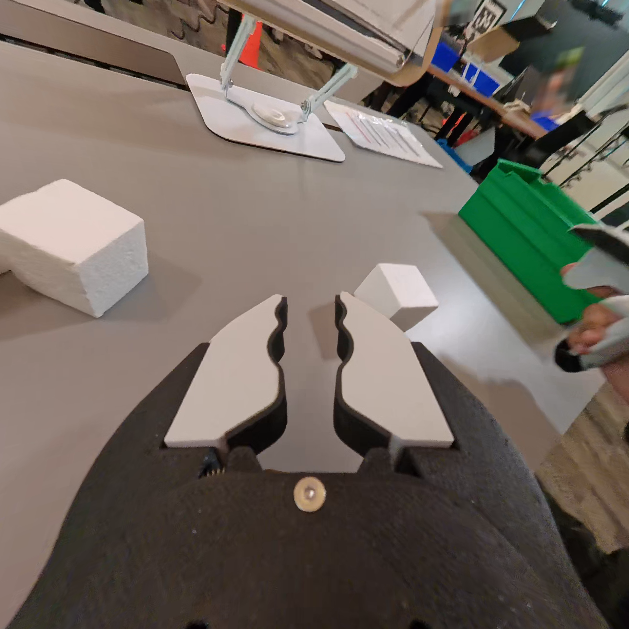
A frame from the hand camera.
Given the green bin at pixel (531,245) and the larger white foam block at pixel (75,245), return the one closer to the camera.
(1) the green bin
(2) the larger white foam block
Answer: (2)
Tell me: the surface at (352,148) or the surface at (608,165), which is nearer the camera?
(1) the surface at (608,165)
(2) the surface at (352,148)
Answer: (2)
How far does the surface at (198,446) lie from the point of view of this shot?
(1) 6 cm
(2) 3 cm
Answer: (1)
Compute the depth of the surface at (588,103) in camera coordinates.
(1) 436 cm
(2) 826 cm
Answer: (1)
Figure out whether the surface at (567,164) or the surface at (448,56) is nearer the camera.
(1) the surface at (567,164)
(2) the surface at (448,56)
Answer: (2)
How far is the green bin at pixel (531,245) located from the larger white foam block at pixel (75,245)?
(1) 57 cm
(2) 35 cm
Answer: (1)
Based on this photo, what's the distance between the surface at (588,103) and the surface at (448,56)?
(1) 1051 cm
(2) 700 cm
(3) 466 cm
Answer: (3)
